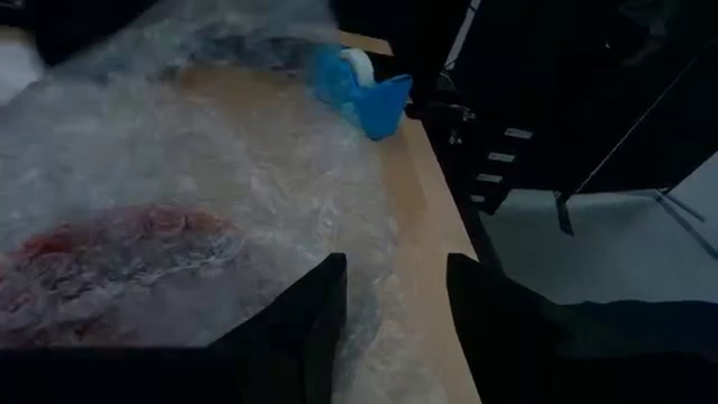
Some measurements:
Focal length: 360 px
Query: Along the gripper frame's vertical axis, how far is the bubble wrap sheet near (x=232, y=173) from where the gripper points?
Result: down by 0.8 in
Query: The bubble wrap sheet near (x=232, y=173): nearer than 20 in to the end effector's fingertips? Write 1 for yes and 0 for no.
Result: 1
